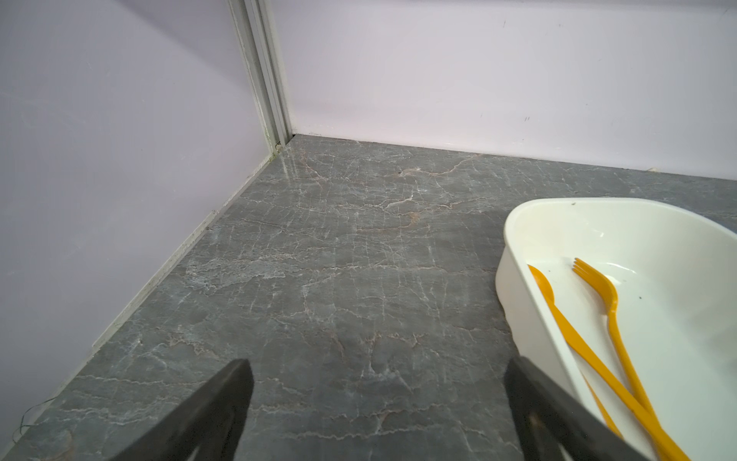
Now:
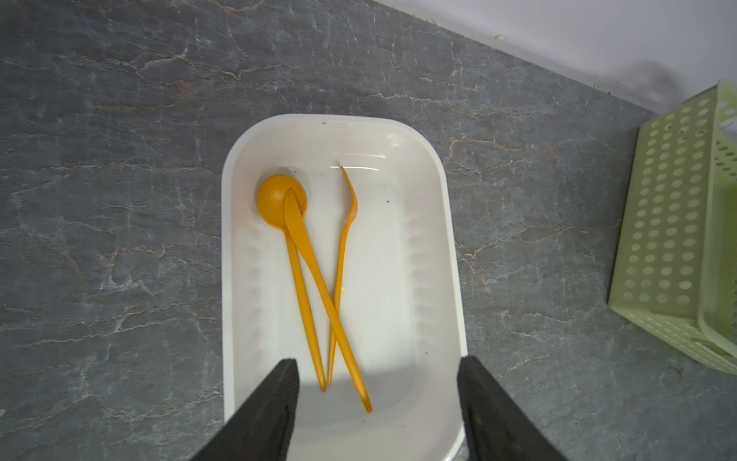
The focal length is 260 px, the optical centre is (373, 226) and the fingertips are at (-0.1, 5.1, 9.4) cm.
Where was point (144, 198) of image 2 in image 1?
[394, 290]
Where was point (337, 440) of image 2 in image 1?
out of view
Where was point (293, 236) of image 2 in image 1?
[558, 322]
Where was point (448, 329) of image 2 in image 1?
out of view
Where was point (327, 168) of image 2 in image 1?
[554, 264]
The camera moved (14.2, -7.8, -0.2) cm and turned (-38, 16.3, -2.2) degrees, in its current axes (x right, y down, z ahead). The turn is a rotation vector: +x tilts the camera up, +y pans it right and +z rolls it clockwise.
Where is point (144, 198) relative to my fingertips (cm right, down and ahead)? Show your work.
Same point in image 1: (394, 290)
Lens distortion: small
With the camera's turn undone = (394, 290) rotated by (38, -16.3, 2.2) degrees = (316, 107)
Shift in x = 316 − 144 = 172 px
Pixels from centre = 316 − 373 = -57 px
Depth = (focal length × move right − pixels from centre × move ahead) / shift = (260 × 14.2 − (-57) × (-0.2)) / 172 = (3692 − 11.4) / 172 = 3680.6 / 172 = 21.4 cm
Right of the camera ≈ -19.0 cm
Down from the camera ≈ -2.2 cm
From the fingertips = (right, down, depth) − fingertips = (-19.0, -2.2, 21.4) − (-0.1, 5.1, 9.4) = (-18.9, -7.3, 12.0) cm
Would closing now pinch that exact spot? no
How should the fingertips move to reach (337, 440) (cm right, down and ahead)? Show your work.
Same point in image 1: out of view, so can't triangulate
Depth ≈ 20.2 cm
Right of the camera ≈ -2.8 cm
Down from the camera ≈ 15.6 cm
From the fingertips = (right, down, depth) − fingertips = (-2.8, 15.6, 20.2) − (-0.1, 5.1, 9.4) = (-2.7, 10.5, 10.8) cm
Would closing now pinch that exact spot? no
